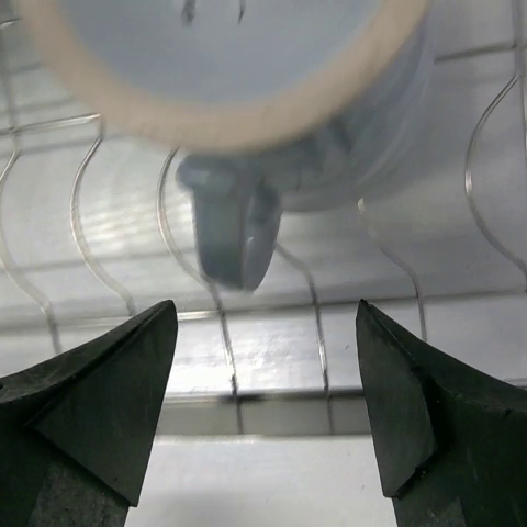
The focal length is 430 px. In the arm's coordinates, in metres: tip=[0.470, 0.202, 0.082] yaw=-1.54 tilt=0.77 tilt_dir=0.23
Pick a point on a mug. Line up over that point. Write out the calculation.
Mug: at (291, 99)
Where the gripper would land: (296, 281)
Offset right in the image ~ 0.023 m
Offset up in the image ~ 0.052 m
Image right, in the arm's axes = (cos(yaw), sin(yaw)) = (cos(-1.54), sin(-1.54)) = (0.031, -1.000)
Image up, in the arm's axes = (-sin(yaw), cos(yaw)) = (1.000, 0.031)
Move = offset right * image right + offset up * image up = 0.023 * (0.031, -1.000) + 0.052 * (1.000, 0.031) = (0.053, -0.021) m
Goal = tip + move = (0.470, 0.202) + (0.053, -0.021) = (0.523, 0.181) m
Length of the move = sqrt(0.053**2 + (-0.021)**2) = 0.057 m
Already lined up (within 0.02 m)? 0.057 >= 0.02, so no
